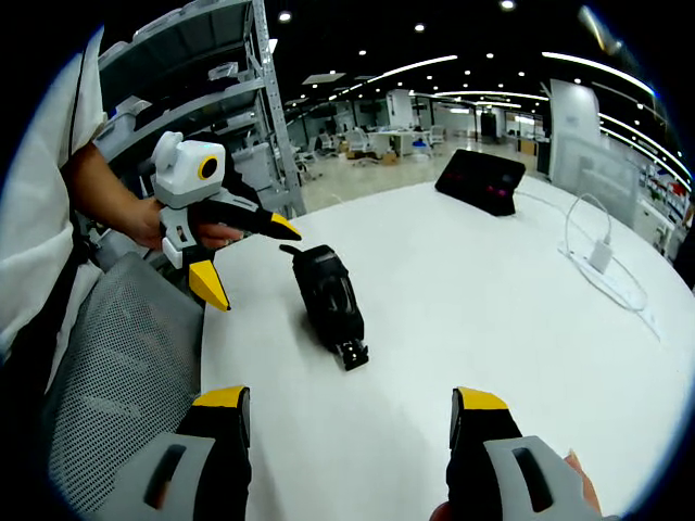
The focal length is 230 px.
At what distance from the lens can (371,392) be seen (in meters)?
0.181

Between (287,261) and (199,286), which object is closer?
(199,286)

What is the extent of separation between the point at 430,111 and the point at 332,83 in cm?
257.9

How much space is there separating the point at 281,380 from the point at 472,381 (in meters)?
0.178

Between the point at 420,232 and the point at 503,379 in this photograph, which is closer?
the point at 503,379

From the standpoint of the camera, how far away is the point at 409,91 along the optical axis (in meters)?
4.450

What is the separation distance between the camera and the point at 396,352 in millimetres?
211

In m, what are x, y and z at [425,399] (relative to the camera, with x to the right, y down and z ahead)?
(0.063, 0.104, 0.167)

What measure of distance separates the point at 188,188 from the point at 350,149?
4721mm

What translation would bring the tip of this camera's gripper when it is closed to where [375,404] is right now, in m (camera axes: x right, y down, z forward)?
(0.016, 0.046, 0.046)

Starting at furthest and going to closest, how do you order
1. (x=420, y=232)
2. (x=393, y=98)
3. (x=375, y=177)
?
(x=393, y=98) → (x=375, y=177) → (x=420, y=232)

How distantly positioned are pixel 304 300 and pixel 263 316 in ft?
0.289

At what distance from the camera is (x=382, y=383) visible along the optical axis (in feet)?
0.611

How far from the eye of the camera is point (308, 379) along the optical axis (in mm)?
198

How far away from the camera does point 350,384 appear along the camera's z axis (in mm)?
189

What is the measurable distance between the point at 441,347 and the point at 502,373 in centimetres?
6.9

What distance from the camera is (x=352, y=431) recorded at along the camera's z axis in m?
0.154

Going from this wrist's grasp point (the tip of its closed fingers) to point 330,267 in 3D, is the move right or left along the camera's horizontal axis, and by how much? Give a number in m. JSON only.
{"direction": "left", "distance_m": 0.022}

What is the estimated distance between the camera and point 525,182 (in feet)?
2.041

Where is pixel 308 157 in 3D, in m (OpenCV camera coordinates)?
(-0.939, -2.658, 4.616)

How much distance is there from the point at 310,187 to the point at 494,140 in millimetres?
4912

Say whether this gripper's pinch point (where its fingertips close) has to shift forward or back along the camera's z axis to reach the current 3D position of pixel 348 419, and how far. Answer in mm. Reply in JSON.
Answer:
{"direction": "forward", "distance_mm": 38}

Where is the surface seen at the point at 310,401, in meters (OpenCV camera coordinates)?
(-0.036, 0.110, 0.180)

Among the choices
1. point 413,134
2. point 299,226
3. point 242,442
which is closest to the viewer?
point 242,442

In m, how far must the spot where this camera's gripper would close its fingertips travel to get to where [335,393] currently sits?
0.074

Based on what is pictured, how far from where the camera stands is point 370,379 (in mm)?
191

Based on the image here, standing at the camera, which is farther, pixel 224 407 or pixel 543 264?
pixel 543 264
